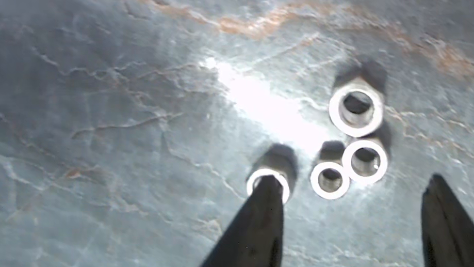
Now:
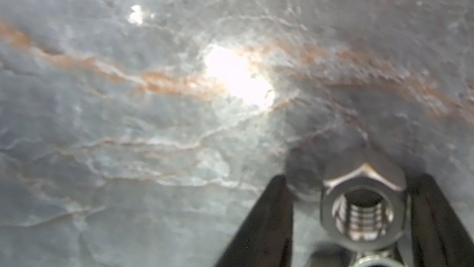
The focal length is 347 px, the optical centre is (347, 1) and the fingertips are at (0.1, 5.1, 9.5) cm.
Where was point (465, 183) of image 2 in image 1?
[423, 99]
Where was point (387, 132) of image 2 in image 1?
[373, 62]
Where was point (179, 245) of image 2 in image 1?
[230, 142]
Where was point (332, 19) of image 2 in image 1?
out of view
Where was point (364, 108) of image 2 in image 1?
[359, 45]
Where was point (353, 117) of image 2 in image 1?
[352, 51]
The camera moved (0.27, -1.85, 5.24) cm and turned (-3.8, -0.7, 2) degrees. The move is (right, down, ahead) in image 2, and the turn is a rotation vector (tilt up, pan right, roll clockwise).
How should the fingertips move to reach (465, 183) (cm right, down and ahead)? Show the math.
Match in image 1: (423, 99)
Lens distortion: small
Without the rotation = (423, 99) rotated by (3.8, 0.7, -2) degrees = (429, 72)
Parallax in y = 72 - 183 = -111 px
Pixels from centre = 72 - 1 = 71 px
Depth = (focal length * move down - pixels from centre * move ahead) / parallax = (347 * (-1.85) - 71 * 5.24) / (-111) = (-641.95 - 372.04) / (-111) = -1013.99 / (-111) = 9.1 cm
Right of the camera: about 3.1 cm
Down from the camera: about 4.5 cm
From the fingertips = (right, down, depth) - fingertips = (3.1, 4.5, 9.1) - (0.1, 5.1, 9.5) = (3.0, -0.6, -0.4) cm
Between the fingers? maybe
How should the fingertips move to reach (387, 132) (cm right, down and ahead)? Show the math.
Match in image 1: (373, 62)
Lens distortion: small
Without the rotation = (373, 62) rotated by (3.8, 0.7, -2) degrees = (379, 38)
Parallax in y = 38 - 132 = -94 px
Pixels from centre = 38 - 1 = 37 px
Depth = (focal length * move down - pixels from centre * move ahead) / parallax = (347 * (-1.85) - 37 * 5.24) / (-94) = (-641.95 - 193.88) / (-94) = -835.83 / (-94) = 8.9 cm
Right of the camera: about 1.0 cm
Down from the camera: about 3.1 cm
From the fingertips = (right, down, depth) - fingertips = (1.0, 3.1, 8.9) - (0.1, 5.1, 9.5) = (0.9, -2.0, -0.6) cm
Between the fingers? no
